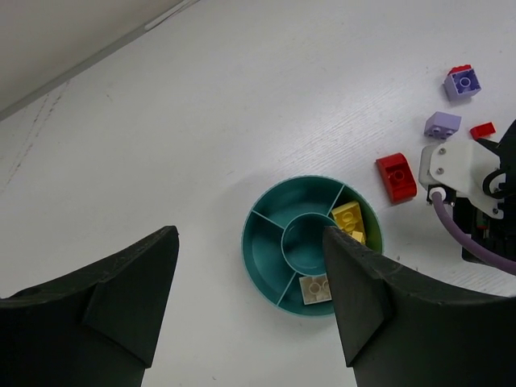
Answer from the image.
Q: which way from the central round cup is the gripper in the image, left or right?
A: left
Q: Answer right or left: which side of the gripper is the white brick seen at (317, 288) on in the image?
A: right
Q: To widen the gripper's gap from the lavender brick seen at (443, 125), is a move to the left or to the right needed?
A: left
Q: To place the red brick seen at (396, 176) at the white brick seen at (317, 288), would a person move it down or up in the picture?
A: down
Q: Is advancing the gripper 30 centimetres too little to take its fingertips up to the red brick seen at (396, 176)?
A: No.
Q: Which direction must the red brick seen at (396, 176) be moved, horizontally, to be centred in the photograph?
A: left
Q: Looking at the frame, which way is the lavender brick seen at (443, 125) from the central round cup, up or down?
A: up
